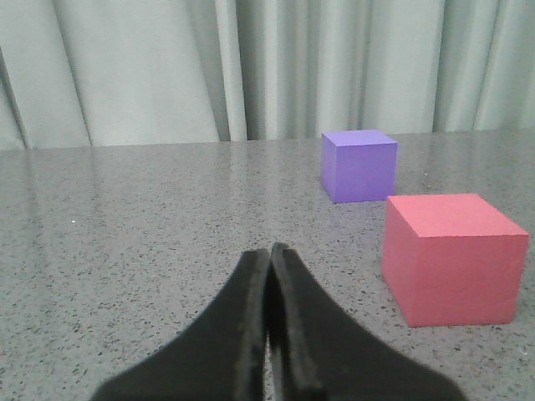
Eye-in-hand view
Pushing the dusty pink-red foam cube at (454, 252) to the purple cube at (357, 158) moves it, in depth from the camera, farther
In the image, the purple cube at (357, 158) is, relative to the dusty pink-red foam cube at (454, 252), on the left.
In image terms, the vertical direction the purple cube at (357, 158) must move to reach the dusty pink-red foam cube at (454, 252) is down.
